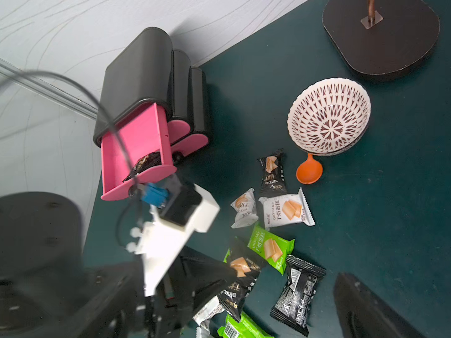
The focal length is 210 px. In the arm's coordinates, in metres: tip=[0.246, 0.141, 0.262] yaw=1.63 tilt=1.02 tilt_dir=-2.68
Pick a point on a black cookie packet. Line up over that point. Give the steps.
Black cookie packet: pixel (290, 310)
Where the gripper would land: (331, 280)
Gap right in the image ≈ -0.059 m
Gap up in the image ≈ -0.038 m
Image right, in the arm's axes = (cos(yaw), sin(yaw)) = (cos(1.63), sin(1.63)) = (-0.059, 0.998)
Image up, in the arm's axes = (-sin(yaw), cos(yaw)) = (-0.998, -0.059)
Move = gap right * image right + gap up * image up = -0.059 * (-0.059, 0.998) + (-0.038) * (-0.998, -0.059) = (0.041, -0.057) m
Goal = tip + move = (0.246, 0.141) + (0.041, -0.057) = (0.287, 0.084) m
Length of the move = sqrt(0.041^2 + (-0.057)^2) = 0.070 m
Lined up before the move (within 0.02 m)? 0.070 >= 0.02, so no
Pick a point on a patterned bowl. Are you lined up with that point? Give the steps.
Patterned bowl: pixel (329, 112)
Where the gripper would land: (331, 280)
Gap right in the image ≈ 0.045 m
Gap up in the image ≈ 0.231 m
Image right, in the arm's axes = (cos(yaw), sin(yaw)) = (cos(1.63), sin(1.63)) = (-0.059, 0.998)
Image up, in the arm's axes = (-sin(yaw), cos(yaw)) = (-0.998, -0.059)
Move = gap right * image right + gap up * image up = 0.045 * (-0.059, 0.998) + 0.231 * (-0.998, -0.059) = (-0.233, 0.031) m
Goal = tip + move = (0.246, 0.141) + (-0.233, 0.031) = (0.013, 0.172) m
Length of the move = sqrt((-0.233)^2 + 0.031^2) = 0.235 m
Lined up (within 0.02 m)? 0.235 >= 0.02, so no
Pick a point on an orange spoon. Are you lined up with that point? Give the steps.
Orange spoon: pixel (309, 172)
Where the gripper would land: (331, 280)
Gap right in the image ≈ -0.005 m
Gap up in the image ≈ 0.151 m
Image right, in the arm's axes = (cos(yaw), sin(yaw)) = (cos(1.63), sin(1.63)) = (-0.059, 0.998)
Image up, in the arm's axes = (-sin(yaw), cos(yaw)) = (-0.998, -0.059)
Move = gap right * image right + gap up * image up = -0.005 * (-0.059, 0.998) + 0.151 * (-0.998, -0.059) = (-0.150, -0.014) m
Goal = tip + move = (0.246, 0.141) + (-0.150, -0.014) = (0.096, 0.127) m
Length of the move = sqrt((-0.150)^2 + (-0.014)^2) = 0.151 m
Lined up (within 0.02 m)? 0.151 >= 0.02, so no
